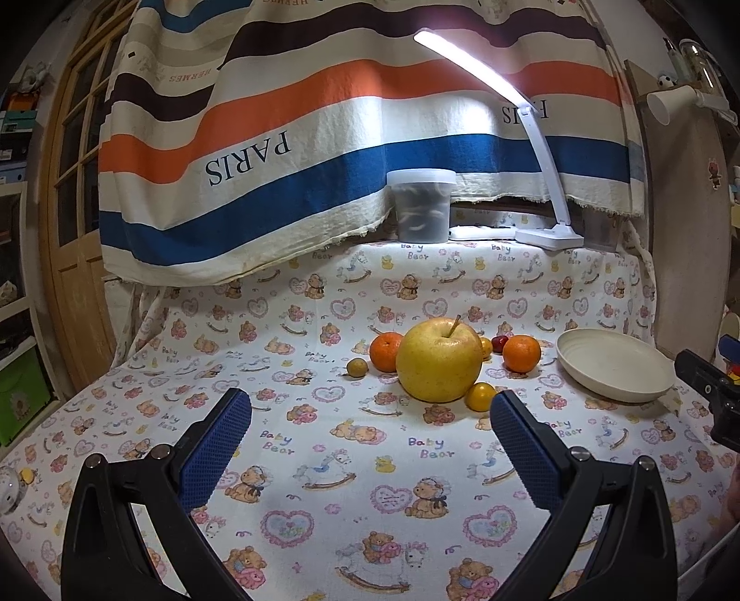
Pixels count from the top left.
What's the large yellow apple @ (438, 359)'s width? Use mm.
88mm
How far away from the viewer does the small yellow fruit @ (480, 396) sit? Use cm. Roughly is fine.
25cm
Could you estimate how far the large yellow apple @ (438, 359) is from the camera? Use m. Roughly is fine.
0.25m
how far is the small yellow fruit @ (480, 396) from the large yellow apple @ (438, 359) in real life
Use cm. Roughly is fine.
6cm
